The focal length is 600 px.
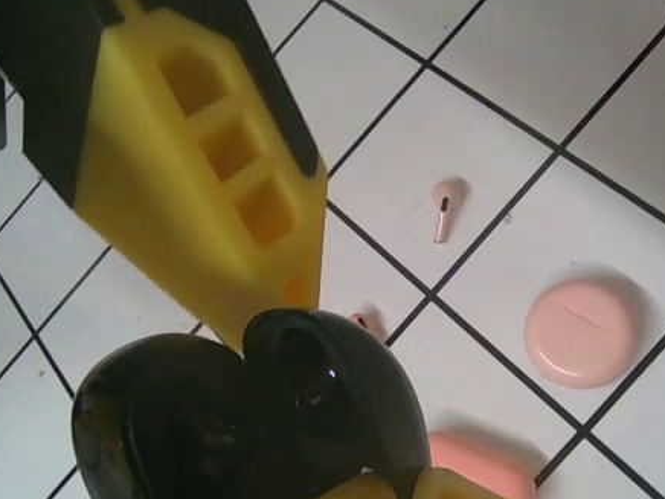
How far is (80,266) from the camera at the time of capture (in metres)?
0.431

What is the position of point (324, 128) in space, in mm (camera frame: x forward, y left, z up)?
(376, 4, 73)

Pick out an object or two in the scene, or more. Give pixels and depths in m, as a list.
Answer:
- open black case (249,424): 0.088 m

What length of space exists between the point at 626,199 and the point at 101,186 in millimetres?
252

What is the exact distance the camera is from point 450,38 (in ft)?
1.172

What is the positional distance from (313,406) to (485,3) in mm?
329

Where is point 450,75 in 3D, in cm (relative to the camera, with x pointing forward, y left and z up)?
(34.8, -6.9, 10.0)

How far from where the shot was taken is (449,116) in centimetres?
33.9

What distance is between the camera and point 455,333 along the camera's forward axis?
297 mm

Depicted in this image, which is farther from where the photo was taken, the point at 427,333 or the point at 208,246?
the point at 427,333

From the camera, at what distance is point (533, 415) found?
268 mm

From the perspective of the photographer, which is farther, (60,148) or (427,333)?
(427,333)

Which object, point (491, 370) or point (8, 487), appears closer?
point (491, 370)

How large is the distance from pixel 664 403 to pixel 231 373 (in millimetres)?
228

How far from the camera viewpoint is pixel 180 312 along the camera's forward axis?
0.380 m

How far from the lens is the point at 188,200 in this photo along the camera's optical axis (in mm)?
95

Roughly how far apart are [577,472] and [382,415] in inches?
8.34

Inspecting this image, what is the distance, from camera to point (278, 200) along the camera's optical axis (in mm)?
106
